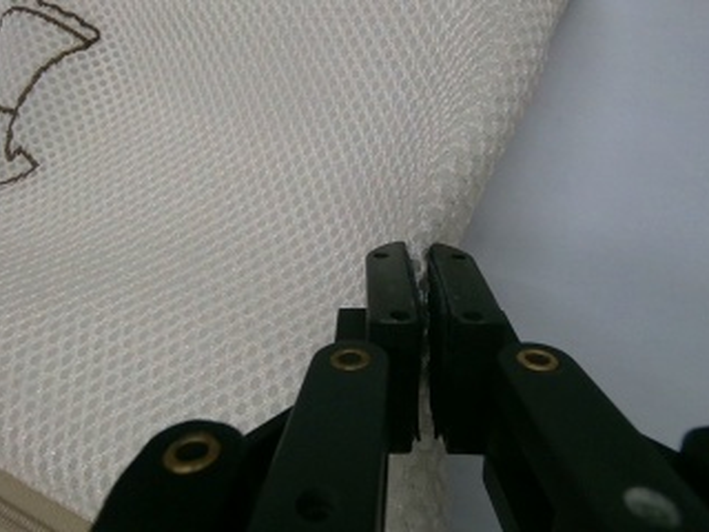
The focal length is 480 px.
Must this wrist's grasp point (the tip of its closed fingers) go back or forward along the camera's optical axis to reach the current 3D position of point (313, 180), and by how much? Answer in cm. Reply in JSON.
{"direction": "forward", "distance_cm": 3.2}

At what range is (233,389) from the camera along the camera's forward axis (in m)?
0.108

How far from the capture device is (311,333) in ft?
0.375

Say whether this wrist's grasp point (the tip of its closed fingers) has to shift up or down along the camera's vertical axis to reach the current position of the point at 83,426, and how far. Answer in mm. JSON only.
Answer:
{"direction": "down", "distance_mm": 28}

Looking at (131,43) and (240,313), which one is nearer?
(240,313)

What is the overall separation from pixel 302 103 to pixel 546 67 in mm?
82

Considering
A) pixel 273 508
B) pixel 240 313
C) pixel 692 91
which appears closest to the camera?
pixel 273 508

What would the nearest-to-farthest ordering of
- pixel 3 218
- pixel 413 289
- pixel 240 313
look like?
pixel 413 289, pixel 240 313, pixel 3 218

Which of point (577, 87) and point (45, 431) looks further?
point (577, 87)

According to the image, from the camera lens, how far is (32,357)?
12.2 centimetres

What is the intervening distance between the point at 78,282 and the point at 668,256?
0.163 metres

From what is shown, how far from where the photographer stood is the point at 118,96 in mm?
174

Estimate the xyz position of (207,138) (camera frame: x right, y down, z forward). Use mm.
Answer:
(-49, -43, 164)

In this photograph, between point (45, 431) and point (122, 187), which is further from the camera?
point (122, 187)

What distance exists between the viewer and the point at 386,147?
13.9cm

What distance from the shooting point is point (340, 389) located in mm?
64

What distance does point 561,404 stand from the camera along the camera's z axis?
5.9cm

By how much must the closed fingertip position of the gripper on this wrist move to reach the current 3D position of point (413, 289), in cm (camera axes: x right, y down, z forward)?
(-0.3, -0.2, -2.6)

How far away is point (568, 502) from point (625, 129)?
0.128 m

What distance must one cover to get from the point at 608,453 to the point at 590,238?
0.091 m

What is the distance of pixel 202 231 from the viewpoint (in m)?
0.146

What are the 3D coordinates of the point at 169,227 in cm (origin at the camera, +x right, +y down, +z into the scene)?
(-5.7, -1.2, 15.0)

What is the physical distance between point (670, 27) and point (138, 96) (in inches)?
7.26

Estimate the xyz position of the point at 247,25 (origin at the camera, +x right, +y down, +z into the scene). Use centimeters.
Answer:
(-3.8, -8.6, 17.2)

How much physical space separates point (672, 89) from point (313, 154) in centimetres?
11.4

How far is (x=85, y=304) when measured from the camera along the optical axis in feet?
0.442

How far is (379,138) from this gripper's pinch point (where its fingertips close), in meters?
0.053
